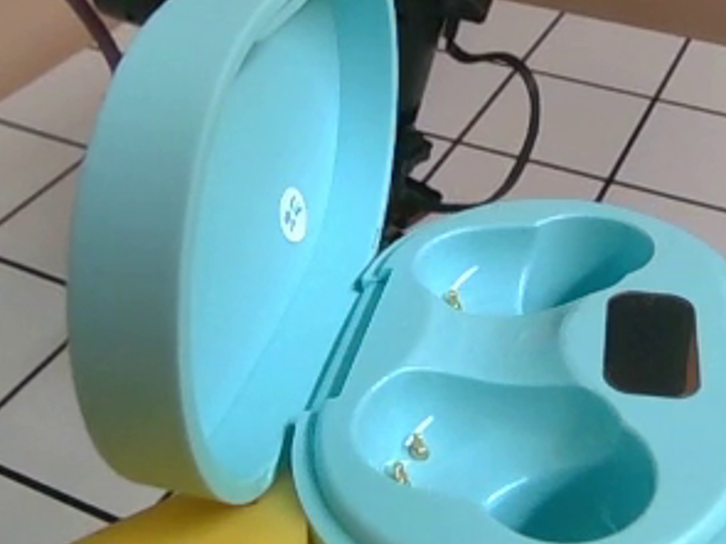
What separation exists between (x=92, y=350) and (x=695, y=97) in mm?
620

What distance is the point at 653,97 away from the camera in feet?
2.06

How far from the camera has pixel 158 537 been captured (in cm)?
7.7

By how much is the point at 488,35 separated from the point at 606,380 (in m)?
0.65

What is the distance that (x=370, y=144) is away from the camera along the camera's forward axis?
0.11m

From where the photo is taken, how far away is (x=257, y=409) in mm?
87

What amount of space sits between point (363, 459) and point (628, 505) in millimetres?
21

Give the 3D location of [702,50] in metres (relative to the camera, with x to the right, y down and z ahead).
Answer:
(0.245, -0.159, 0.668)

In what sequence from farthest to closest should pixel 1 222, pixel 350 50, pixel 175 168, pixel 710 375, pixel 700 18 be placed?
pixel 700 18, pixel 1 222, pixel 350 50, pixel 710 375, pixel 175 168

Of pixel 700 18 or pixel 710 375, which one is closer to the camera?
pixel 710 375

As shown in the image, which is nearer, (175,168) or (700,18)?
(175,168)

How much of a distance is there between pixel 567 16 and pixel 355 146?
652mm

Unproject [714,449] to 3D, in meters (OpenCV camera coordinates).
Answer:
(0.027, 0.014, 0.075)

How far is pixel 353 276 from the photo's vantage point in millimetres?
107

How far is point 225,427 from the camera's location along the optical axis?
0.08 meters

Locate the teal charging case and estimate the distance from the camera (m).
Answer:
(537, 471), 0.083 m

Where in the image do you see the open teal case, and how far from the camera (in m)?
[547, 422], 0.084 m

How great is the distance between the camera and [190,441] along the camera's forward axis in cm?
6.8

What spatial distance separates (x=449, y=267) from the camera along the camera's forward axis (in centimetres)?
10.7
